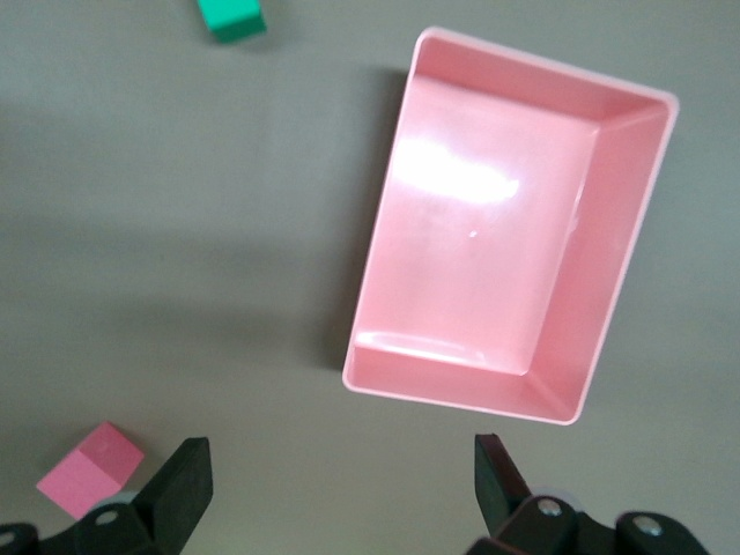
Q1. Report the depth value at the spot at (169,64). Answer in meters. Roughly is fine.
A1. About 0.44 m.

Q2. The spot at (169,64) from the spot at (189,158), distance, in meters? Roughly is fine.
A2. About 0.09 m.

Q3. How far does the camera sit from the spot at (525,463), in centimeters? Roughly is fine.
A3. About 56 cm.

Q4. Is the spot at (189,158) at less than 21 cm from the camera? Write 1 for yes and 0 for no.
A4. 0

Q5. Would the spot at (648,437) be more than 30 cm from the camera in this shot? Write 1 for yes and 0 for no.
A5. 1

